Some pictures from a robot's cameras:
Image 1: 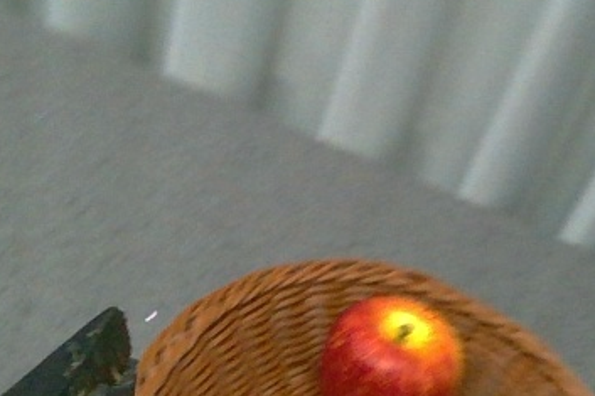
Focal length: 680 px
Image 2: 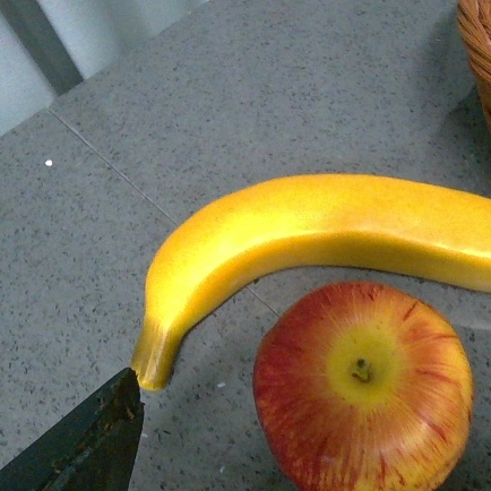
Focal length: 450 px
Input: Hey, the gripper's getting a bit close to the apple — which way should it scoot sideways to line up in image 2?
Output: right
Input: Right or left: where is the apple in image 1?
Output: right
